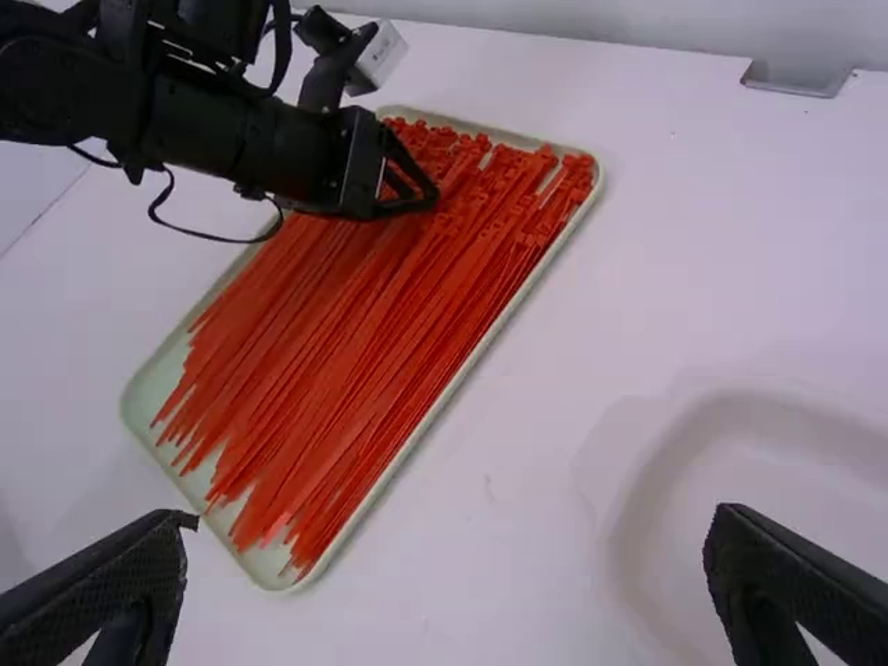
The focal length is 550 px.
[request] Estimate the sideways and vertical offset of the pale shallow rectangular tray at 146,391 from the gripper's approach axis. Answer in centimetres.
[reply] Left 25.7cm and down 16.9cm.
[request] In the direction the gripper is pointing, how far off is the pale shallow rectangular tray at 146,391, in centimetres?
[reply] Approximately 32.4cm.
